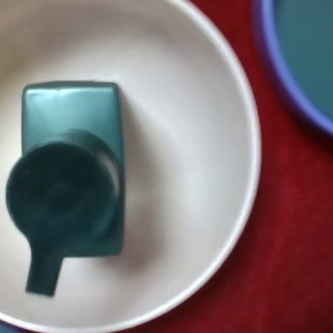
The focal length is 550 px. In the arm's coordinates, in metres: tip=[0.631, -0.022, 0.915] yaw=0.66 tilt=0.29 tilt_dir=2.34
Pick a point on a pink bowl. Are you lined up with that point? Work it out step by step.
Pink bowl: pixel (215, 92)
Spot straight below the gripper: (115, 236)
Offset right in the picture ≈ 0.043 m
Offset up in the picture ≈ 0.052 m
Picture right, in the arm's axes = (cos(yaw), sin(yaw)) = (cos(0.66), sin(0.66)) = (0.790, 0.613)
Picture up, in the arm's axes = (-sin(yaw), cos(yaw)) = (-0.613, 0.790)
Move = offset right × picture right + offset up × picture up = 0.043 × (0.790, 0.613) + 0.052 × (-0.613, 0.790) = (0.002, 0.067) m
Target = tip + move = (0.631, -0.022) + (0.002, 0.067) = (0.633, 0.045) m
Length of the move = √(0.002² + 0.067²) = 0.067 m
Lined up (within 0.02 m)? 0.067 ≥ 0.02, so no
